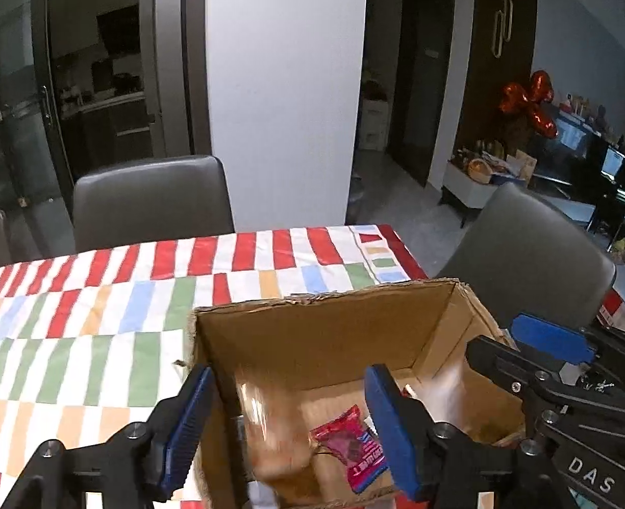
(1) Work out how far the surface at (96, 134) is from the camera's viewpoint. Use metres. A rough figure will do.
Solution: 2.5
(2) From where this photo was taken, how far away is the surface at (264, 502) (metres)? A rough figure will do.
Solution: 0.2
(3) When you look at this picture and think about how far things are from the camera, which would you say is nearer, the surface at (474, 82) or the surface at (256, 138)?
Solution: surface at (256, 138)
(4) Find the distance between the surface at (319, 225) and the camera. Use metres. A rough figure will do.
Solution: 1.5
(5) Give me the depth of the surface at (196, 259). Use metres. A rough figure will do.
Solution: 0.5
